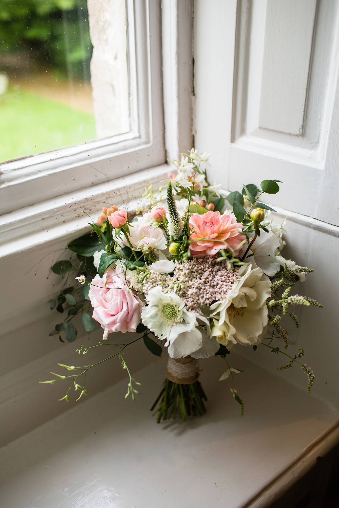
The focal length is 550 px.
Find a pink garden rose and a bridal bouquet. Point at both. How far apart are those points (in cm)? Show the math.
Pink garden rose: at (114, 303), depth ≈ 69.4 cm
Bridal bouquet: at (185, 281), depth ≈ 67.8 cm
Difference in the image plane ≈ 9.3 cm
Depth difference = 69.4 − 67.8 = 1.6 cm
Total distance = √(difference in the image plane² + depth difference²) = √(9.3² + 1.6²) = 9.4 cm
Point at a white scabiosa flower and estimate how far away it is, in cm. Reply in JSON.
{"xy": [171, 322], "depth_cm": 66.4}
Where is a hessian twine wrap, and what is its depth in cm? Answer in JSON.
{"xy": [183, 370], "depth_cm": 80.3}
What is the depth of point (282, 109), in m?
0.767
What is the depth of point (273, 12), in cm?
73.8
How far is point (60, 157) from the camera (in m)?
0.826
